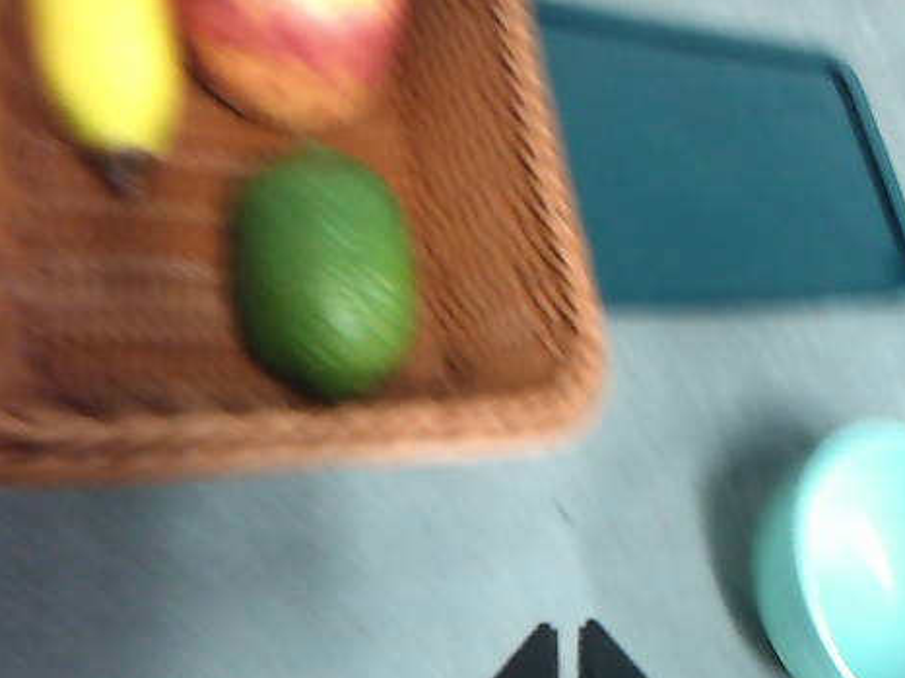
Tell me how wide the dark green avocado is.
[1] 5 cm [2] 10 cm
[1]

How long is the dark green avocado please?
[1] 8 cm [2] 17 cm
[1]

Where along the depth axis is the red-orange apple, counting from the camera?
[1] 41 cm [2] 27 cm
[2]

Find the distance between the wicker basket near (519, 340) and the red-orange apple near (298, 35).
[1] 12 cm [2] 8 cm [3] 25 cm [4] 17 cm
[1]

